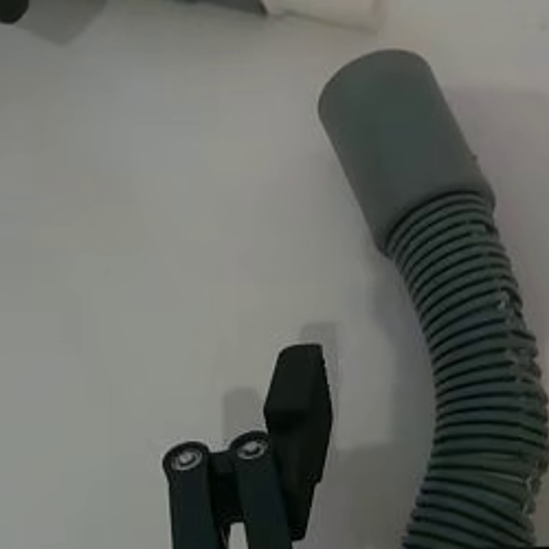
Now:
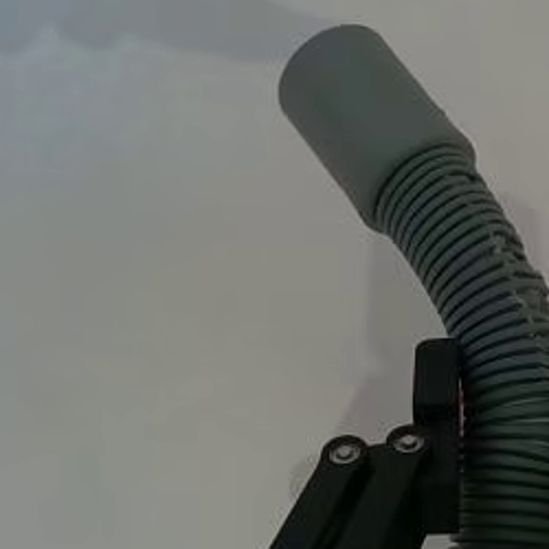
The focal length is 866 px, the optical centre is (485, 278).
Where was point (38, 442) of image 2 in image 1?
[29, 379]
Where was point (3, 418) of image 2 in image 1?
out of view
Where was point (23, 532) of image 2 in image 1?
[11, 483]
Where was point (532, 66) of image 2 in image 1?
out of view
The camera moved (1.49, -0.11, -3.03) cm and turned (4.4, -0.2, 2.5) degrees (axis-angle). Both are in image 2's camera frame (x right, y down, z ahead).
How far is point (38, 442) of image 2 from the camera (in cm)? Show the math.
In image 1: (29, 379)
Lens distortion: small
Corrected for the turn = (29, 379) rotated by (-4.4, 0.2, -2.5) degrees = (33, 467)
Shift in y = 467 - 442 = 25 px
Pixels from centre = 467 - 278 = 189 px
Depth = (focal length × move down - pixels from centre × move ahead) / shift = (866 × (-0.11) - 189 × (-3.03)) / 25 = (-95.26 - (-572.67)) / 25 = 477.41 / 25 = 19.1 cm
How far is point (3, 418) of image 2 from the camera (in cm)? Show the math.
In image 1: out of view, so can't triangulate
Depth by eye ≈ 20.3 cm
